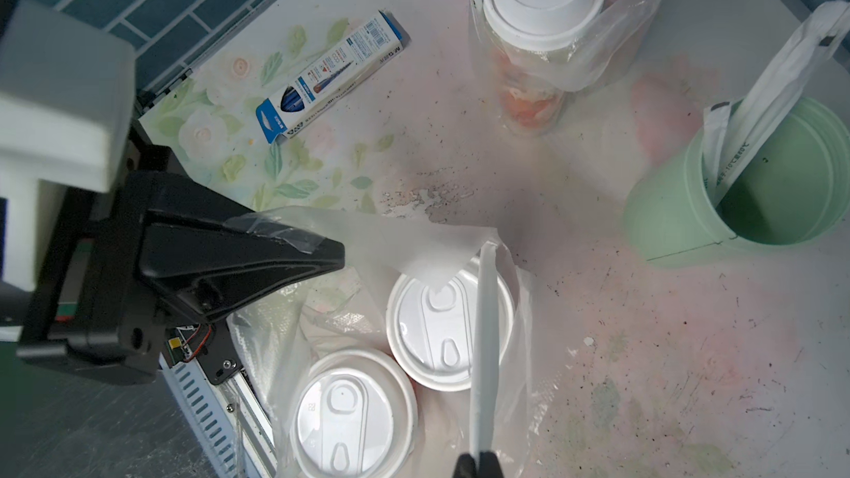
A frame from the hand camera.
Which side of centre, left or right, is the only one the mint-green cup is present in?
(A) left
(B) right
B
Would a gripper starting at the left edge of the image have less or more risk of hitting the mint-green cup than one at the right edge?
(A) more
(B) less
B
